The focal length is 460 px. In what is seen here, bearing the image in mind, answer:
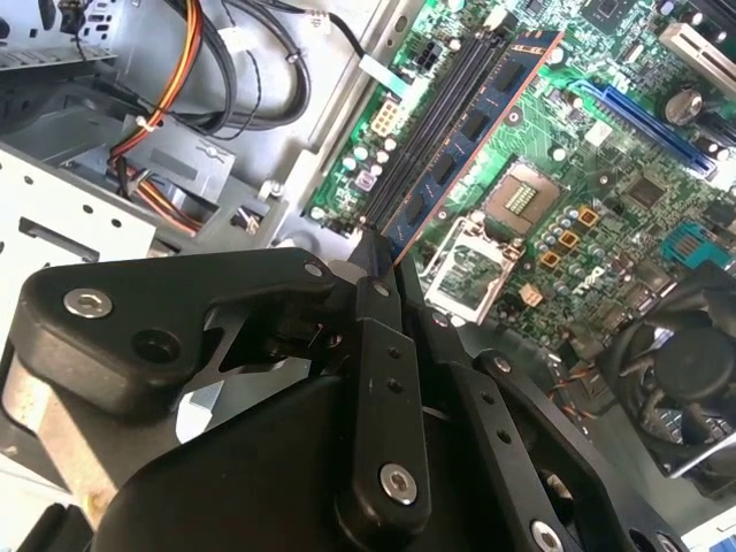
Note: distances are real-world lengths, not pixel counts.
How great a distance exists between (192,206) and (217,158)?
7.4 centimetres

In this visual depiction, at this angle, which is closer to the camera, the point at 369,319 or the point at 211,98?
the point at 369,319

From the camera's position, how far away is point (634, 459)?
274 mm

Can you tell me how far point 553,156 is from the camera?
284 millimetres

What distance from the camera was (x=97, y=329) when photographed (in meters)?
0.065

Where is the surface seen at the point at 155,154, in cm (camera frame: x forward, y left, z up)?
(25.0, 11.7, 6.7)

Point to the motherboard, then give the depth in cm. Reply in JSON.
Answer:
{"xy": [598, 207], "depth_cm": 30.2}

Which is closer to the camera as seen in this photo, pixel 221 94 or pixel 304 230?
pixel 221 94

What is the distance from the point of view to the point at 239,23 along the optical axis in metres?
0.264

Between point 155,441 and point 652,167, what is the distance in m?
0.322

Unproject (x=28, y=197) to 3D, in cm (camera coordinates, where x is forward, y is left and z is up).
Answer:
(15.6, 11.7, 2.7)

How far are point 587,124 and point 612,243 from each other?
88 millimetres

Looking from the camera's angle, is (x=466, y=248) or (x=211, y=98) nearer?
(x=211, y=98)

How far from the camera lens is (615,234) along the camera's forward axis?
1.021 ft

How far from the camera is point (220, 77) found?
275mm

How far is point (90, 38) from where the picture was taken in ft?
0.821

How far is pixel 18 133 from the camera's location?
207mm

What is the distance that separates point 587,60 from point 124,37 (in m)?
0.272
